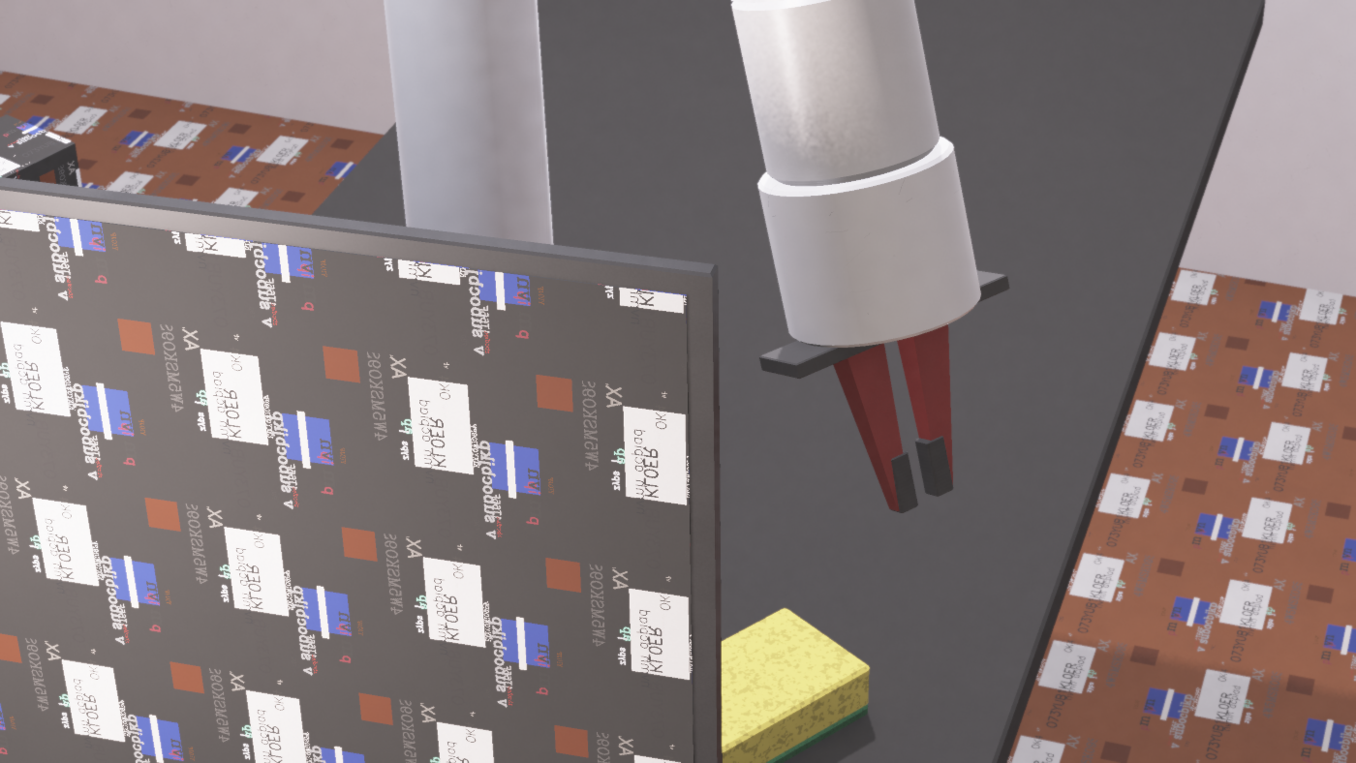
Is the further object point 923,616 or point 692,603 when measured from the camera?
point 923,616

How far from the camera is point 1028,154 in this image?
1973 mm

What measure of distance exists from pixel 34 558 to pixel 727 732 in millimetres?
456

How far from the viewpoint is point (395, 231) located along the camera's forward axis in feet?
2.98

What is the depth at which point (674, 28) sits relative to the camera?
2.16m

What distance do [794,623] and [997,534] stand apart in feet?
0.59

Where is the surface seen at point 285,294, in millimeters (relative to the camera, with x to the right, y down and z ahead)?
(-138, -30, 930)

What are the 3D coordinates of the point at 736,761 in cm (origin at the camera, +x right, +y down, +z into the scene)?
(3.0, 19.7, 137.6)

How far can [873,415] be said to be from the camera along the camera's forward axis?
1.00 metres

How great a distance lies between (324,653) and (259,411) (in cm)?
11.0

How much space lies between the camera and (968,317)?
178.0 cm

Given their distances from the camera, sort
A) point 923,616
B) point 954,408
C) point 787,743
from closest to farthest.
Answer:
point 787,743 < point 923,616 < point 954,408

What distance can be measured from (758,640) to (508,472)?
0.52 m

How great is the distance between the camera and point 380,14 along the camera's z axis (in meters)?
3.94

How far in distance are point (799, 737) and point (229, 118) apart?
2869mm

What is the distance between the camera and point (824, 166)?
3.126 feet

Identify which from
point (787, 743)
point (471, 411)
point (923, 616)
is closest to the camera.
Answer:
point (471, 411)

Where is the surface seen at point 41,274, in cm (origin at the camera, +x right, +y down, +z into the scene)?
(-22.9, -3.8, 95.4)

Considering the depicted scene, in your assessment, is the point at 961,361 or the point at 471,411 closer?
the point at 471,411

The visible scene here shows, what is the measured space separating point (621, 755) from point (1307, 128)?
268.4 cm

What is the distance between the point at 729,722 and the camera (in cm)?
138.2

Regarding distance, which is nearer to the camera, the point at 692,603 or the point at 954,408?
the point at 692,603

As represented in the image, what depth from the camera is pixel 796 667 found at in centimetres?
141.9
